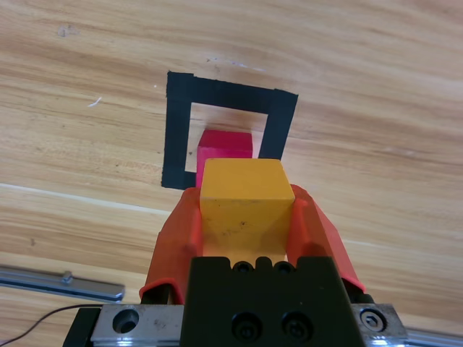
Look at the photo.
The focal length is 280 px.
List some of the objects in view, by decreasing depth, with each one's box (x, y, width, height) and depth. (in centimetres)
1. metal rail: [0, 266, 124, 37]; 31.7 cm
2. black tape square: [161, 72, 137, 117]; 22.3 cm
3. red cube: [196, 129, 56, 58]; 20.7 cm

